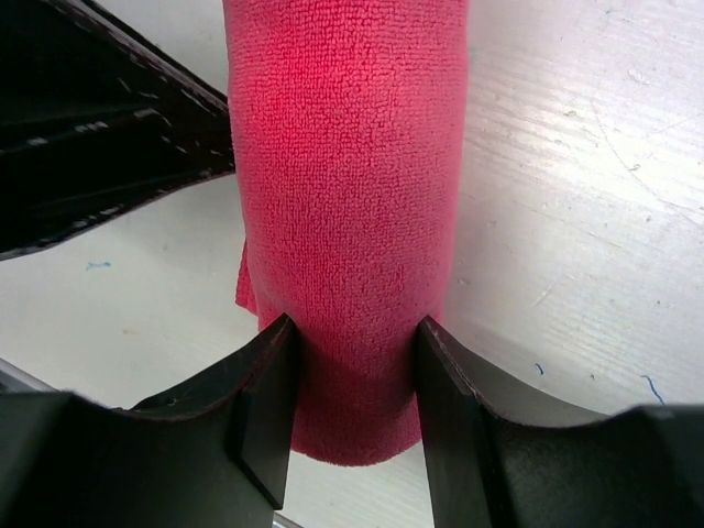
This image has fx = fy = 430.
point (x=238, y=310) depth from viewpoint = 0.204 meters
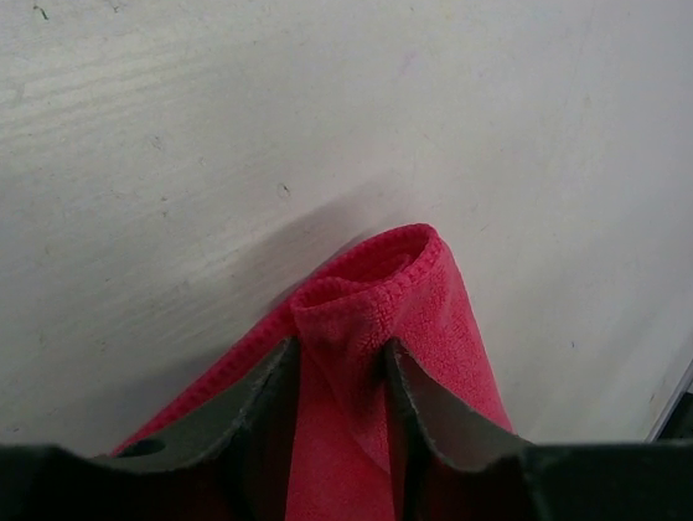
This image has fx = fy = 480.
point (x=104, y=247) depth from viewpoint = 0.129 meters
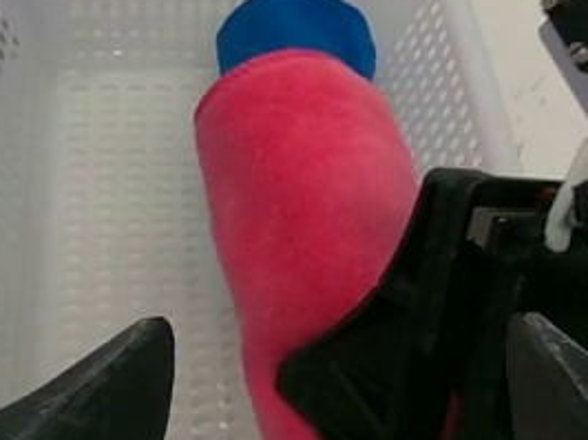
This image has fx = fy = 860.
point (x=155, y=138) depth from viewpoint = 0.498 meters
